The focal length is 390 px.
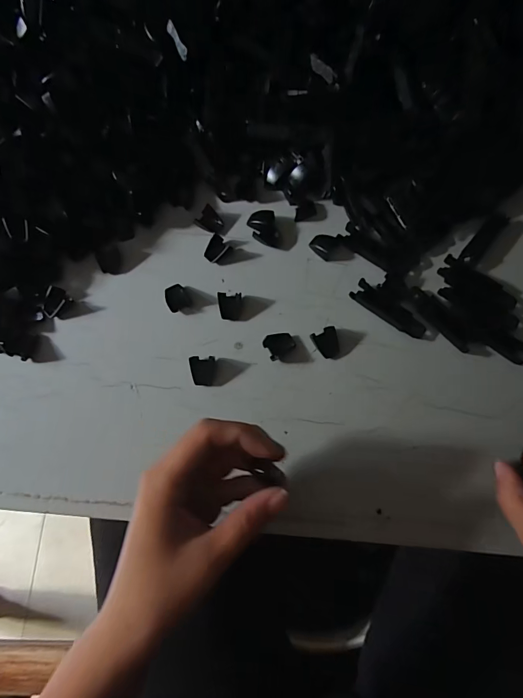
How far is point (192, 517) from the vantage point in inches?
8.19

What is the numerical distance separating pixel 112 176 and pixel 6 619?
885mm

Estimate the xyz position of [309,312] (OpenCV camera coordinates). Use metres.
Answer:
(0.040, -0.030, 0.321)

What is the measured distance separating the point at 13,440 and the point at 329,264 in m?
0.287

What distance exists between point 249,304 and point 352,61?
0.240 m

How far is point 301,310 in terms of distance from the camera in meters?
0.323

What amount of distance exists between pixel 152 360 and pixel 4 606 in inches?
31.13

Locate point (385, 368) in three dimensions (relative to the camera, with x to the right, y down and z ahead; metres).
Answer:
(0.098, 0.015, 0.307)

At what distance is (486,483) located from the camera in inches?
10.73

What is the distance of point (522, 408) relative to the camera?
0.943 ft

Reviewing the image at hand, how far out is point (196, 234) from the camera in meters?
0.345

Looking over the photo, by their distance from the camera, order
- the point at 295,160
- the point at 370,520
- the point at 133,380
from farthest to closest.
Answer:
the point at 295,160 > the point at 133,380 > the point at 370,520

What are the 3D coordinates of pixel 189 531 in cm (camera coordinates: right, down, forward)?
(-3.8, 9.6, 20.5)

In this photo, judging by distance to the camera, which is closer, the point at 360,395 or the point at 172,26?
the point at 360,395

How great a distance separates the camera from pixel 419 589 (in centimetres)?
39.1

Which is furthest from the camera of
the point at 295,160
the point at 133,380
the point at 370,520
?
the point at 295,160

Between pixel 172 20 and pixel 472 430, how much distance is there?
16.29 inches

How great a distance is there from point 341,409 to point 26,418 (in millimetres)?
241

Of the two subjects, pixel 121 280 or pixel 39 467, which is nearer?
pixel 39 467

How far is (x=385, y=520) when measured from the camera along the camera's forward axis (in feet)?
0.906

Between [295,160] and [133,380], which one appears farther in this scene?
[295,160]

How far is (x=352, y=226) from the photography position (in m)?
0.335

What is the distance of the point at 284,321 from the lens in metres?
0.320
